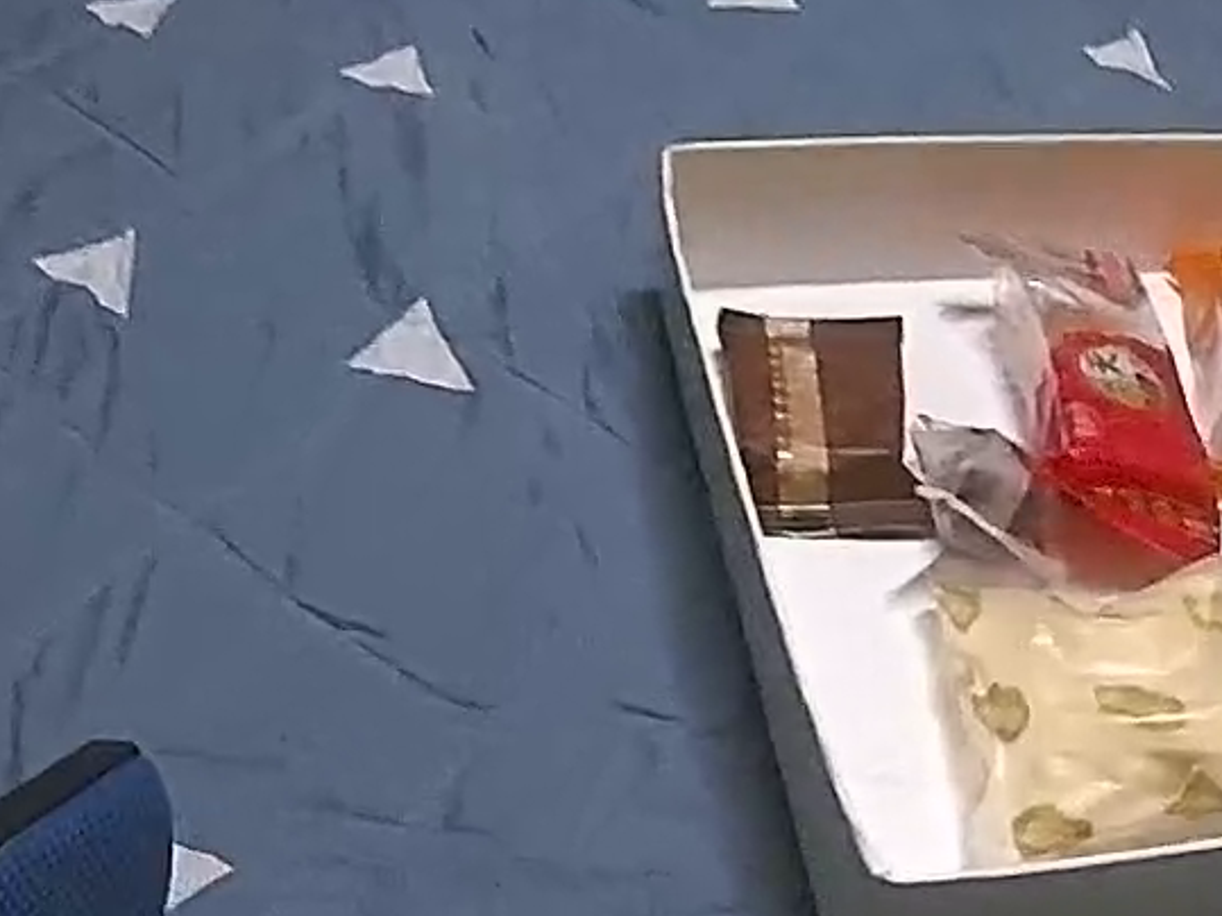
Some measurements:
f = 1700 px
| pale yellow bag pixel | 1109,719 |
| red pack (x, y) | 1116,450 |
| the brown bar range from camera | 18.4 in |
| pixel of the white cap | white cap not found |
